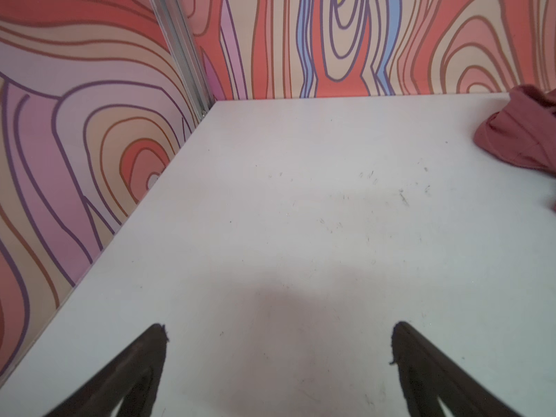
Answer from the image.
With the surface at (256, 305) set to zero depth, the surface at (407, 142) sits at 9.8 cm.
Between the surface at (55, 295) and the surface at (494, 211), the one lying at greater depth is the surface at (55, 295).
The distance between the lens and the surface at (292, 14) is 35.6 cm.
Comparing the surface at (534, 350) and the surface at (349, 15), the smaller distance from the camera belongs to the surface at (534, 350).
The direct distance between the surface at (534, 350) and the surface at (494, 211) works out to 11.0 cm.
